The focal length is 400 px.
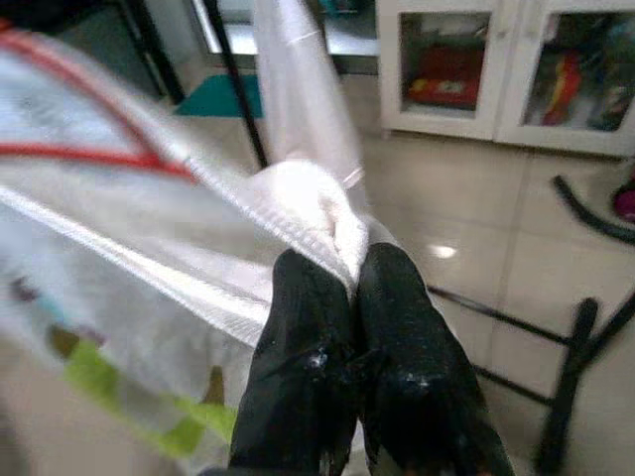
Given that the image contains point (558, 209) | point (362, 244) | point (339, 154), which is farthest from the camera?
point (558, 209)

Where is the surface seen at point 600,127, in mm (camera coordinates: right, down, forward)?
(762, -290, 1065)

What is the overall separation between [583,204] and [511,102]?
0.32 meters

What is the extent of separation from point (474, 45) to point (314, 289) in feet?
3.87

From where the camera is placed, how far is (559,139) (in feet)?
3.63

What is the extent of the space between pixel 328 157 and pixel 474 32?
0.78 meters

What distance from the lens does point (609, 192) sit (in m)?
1.04

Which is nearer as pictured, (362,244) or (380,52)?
(362,244)

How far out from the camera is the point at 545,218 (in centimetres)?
102.7

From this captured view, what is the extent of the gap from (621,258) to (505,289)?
10.90 inches

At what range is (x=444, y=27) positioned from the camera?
103.1cm

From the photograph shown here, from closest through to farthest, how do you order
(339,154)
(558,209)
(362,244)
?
(362,244) → (339,154) → (558,209)

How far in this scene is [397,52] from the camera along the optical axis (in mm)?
1098

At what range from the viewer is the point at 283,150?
1.734 ft

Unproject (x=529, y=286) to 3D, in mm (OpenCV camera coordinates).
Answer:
(488, 116, 914)

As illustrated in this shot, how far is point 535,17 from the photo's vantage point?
35.66 inches

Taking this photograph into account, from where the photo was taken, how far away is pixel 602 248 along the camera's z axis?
0.94 metres

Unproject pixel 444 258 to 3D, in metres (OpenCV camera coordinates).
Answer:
(0.318, 0.057, 0.998)

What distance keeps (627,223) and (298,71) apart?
94.9cm

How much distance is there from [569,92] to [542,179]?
23.3 centimetres

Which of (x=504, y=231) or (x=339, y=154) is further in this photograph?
(x=504, y=231)

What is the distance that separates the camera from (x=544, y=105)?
108.6 cm

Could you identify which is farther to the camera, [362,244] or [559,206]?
[559,206]
